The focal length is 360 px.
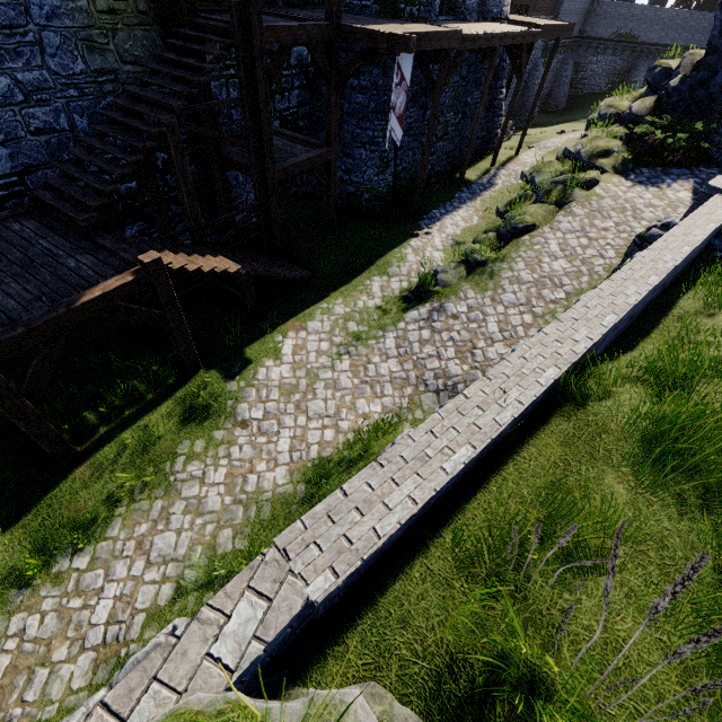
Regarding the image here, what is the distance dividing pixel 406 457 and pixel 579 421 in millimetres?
2126

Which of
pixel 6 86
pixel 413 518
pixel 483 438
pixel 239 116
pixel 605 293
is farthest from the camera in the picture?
pixel 239 116

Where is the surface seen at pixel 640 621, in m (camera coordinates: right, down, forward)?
(1.80, 1.67, 2.32)

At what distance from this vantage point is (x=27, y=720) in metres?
4.98

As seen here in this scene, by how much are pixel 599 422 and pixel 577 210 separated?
11.7m

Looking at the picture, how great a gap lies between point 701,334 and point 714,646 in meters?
4.54

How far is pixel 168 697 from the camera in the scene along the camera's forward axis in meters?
1.92

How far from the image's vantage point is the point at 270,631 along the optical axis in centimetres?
214

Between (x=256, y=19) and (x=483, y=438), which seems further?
(x=256, y=19)

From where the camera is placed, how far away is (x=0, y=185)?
845cm

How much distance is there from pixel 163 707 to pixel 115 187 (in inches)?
342

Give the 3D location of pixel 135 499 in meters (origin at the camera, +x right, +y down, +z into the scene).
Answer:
(-4.43, 2.72, 7.11)

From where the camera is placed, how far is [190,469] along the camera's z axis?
7.46 m

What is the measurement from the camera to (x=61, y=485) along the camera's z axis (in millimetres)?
6918

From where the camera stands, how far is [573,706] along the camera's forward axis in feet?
6.66

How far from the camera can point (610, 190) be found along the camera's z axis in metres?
13.2

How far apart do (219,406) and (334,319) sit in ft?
13.3

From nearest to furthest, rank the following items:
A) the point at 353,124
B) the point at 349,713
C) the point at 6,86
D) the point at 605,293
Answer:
the point at 349,713 < the point at 605,293 < the point at 6,86 < the point at 353,124

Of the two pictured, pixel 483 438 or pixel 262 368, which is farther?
pixel 262 368

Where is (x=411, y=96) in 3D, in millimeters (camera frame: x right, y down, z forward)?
(2064, -10878, 14844)

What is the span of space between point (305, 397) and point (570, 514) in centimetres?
670

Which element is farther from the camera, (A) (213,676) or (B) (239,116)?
(B) (239,116)

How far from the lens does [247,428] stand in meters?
8.15
